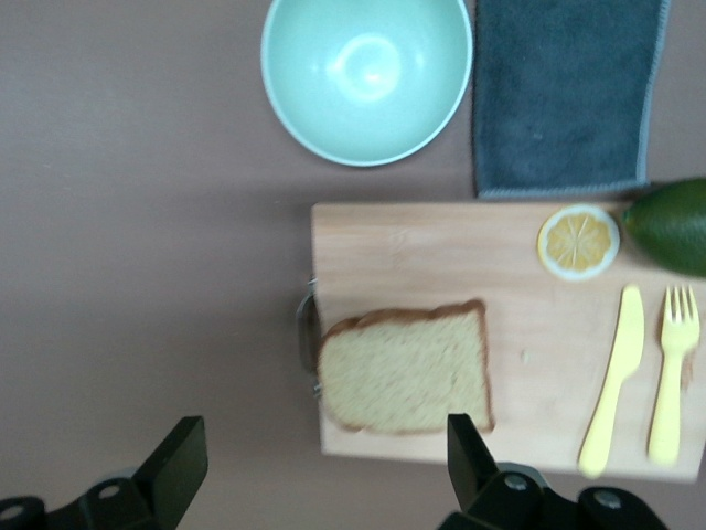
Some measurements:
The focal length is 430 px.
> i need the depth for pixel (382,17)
Depth: 29.3 cm.
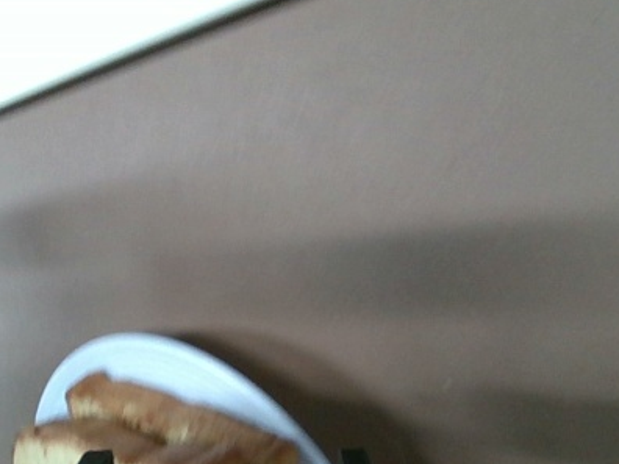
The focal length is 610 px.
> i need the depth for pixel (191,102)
Depth: 25.8 cm.
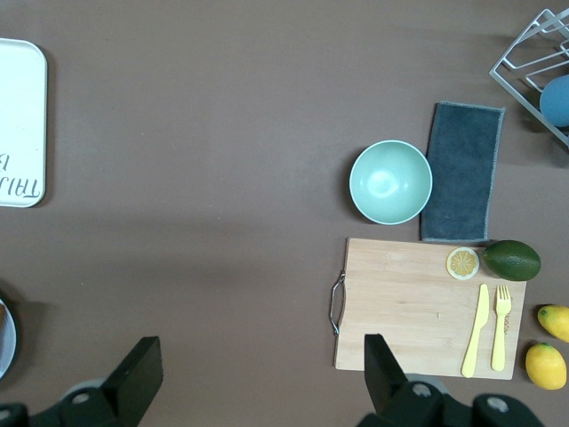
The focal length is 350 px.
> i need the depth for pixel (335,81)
Depth: 57.6 cm.
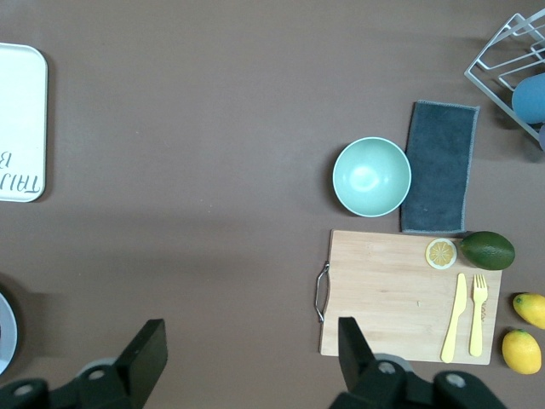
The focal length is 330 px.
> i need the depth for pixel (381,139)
Depth: 55.5 cm.
